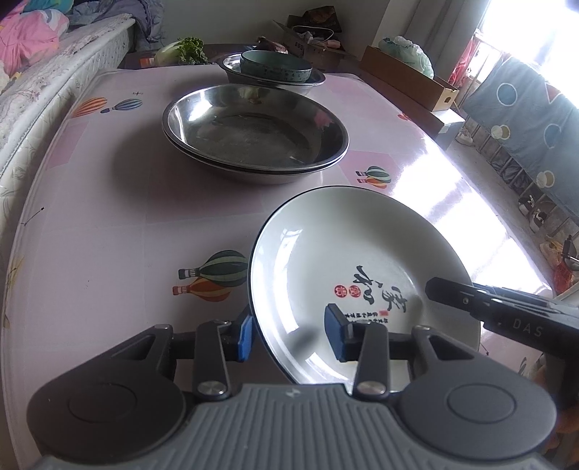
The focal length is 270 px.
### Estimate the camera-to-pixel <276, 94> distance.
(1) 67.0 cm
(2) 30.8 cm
2

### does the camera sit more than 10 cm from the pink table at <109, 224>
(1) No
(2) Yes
2

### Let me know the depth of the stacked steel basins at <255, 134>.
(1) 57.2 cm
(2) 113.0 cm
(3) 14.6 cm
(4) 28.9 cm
4

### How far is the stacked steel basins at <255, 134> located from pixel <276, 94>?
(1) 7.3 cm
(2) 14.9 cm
1

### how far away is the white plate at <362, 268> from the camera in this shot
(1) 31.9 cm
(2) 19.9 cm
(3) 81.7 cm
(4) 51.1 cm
2

